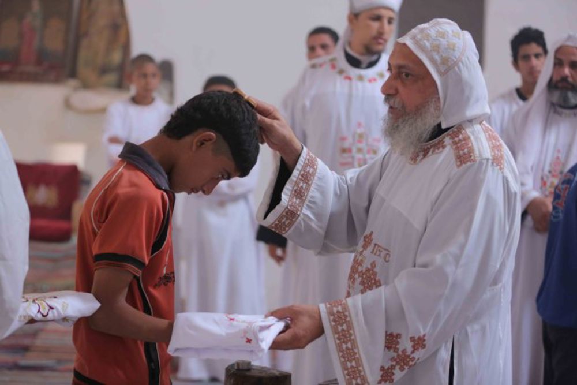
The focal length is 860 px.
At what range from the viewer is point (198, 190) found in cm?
251

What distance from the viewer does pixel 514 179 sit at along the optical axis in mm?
2625

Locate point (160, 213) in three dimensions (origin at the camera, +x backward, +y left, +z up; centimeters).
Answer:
(-231, 34, -6)

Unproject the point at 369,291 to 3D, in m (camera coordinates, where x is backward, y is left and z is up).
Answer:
(-2.56, -0.24, -0.30)

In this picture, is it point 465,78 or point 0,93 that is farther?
point 0,93

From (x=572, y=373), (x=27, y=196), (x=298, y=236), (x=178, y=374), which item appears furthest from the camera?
(x=27, y=196)

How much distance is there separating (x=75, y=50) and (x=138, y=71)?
2.59 meters

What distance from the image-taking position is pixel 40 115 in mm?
9688

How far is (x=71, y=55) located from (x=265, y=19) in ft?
7.65

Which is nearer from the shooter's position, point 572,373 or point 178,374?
point 572,373

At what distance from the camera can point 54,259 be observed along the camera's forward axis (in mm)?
8844

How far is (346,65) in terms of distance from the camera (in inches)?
193

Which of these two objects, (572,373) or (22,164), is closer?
(572,373)

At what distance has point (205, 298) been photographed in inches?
242

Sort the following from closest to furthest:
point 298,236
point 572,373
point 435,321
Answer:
point 435,321 → point 298,236 → point 572,373

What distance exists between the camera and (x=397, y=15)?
8.52 meters

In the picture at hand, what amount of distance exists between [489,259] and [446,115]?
0.49 metres

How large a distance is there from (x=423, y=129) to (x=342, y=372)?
2.65ft

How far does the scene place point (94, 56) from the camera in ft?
31.9

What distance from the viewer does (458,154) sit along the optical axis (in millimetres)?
2625

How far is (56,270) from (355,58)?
15.9 feet

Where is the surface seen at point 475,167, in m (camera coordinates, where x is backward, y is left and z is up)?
(-2.56, -0.55, 0.08)

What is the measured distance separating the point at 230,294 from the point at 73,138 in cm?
423
